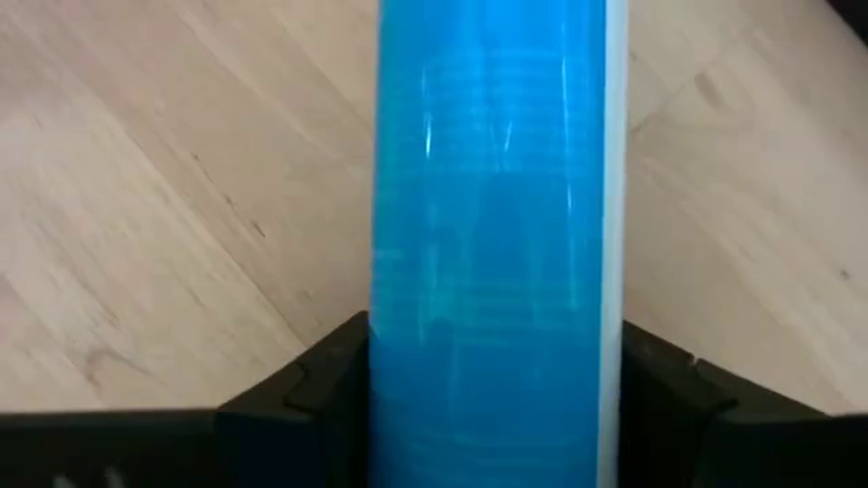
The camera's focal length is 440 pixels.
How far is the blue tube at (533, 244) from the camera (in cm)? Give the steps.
Physical size ≈ 4.3 cm
Endpoints: (374, 241), (623, 246)
Size in the image = √((623 - 374)² + (246 - 241)²) = 249 px
Distance = focal length × physical size / size in the image = 440 × 4.3 / 249 = 7.6 cm
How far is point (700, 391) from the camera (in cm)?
6.3
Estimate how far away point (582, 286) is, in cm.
7.0
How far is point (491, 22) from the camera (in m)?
0.069
